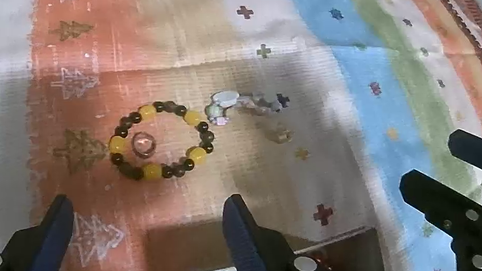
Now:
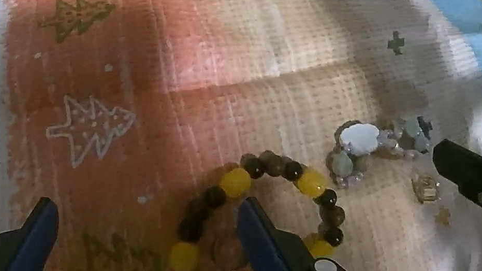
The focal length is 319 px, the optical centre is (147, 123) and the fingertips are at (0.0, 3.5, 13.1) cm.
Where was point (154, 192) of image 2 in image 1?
[105, 113]
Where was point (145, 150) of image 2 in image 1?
[101, 95]
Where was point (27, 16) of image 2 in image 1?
[43, 27]
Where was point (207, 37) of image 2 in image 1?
[141, 45]
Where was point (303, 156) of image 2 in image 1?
[189, 105]
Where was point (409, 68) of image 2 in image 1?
[272, 65]
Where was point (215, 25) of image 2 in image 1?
[146, 39]
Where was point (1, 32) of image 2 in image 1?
[27, 33]
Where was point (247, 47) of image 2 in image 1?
[163, 51]
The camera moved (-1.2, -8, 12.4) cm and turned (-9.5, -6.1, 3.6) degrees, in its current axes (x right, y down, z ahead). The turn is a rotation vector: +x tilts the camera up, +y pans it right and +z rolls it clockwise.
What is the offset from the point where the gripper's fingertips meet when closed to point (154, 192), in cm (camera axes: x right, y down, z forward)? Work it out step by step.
Match in image 1: (105, 113)
Lens distortion: small
Without the rotation = (105, 113) rotated by (9.5, 6.1, -3.6) degrees = (137, 61)
Parallax in y = 61 - 192 = -131 px
Pixels from centre = 61 - 123 = -62 px
Depth = (focal length × move down - pixels from centre × move ahead) / parallax = (319 × (-8) - (-62) × 12.4) / (-131) = (-2552 - (-768.8)) / (-131) = -1783.2 / (-131) = 13.6 cm
Right of the camera = (x - centre x) × depth / focal length = (154 - 147) × 13.6 / 319 = 0.3 cm
Down from the camera = (y - centre y) × depth / focal length = (192 - 123) × 13.6 / 319 = 2.9 cm
Offset = (right, down, depth) - fingertips = (0.3, 2.9, 13.6) - (0.0, 3.5, 13.1) = (0.3, -0.6, 0.5) cm
Would the fingertips close on that exact spot? maybe
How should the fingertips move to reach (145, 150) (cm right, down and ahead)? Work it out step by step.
Match in image 1: (101, 95)
Lens distortion: small
Without the rotation = (101, 95) rotated by (9.5, 6.1, -3.6) degrees = (131, 43)
Parallax in y = 43 - 150 = -107 px
Pixels from centre = 43 - 123 = -80 px
Depth = (focal length × move down - pixels from centre × move ahead) / parallax = (319 × (-8) - (-80) × 12.4) / (-107) = (-2552 - (-992)) / (-107) = -1560 / (-107) = 14.6 cm
Right of the camera = (x - centre x) × depth / focal length = (145 - 147) × 14.6 / 319 = -0.1 cm
Down from the camera = (y - centre y) × depth / focal length = (150 - 123) × 14.6 / 319 = 1.2 cm
Offset = (right, down, depth) - fingertips = (-0.1, 1.2, 14.6) - (0.0, 3.5, 13.1) = (-0.1, -2.3, 1.5) cm
Would the fingertips close on that exact spot? no
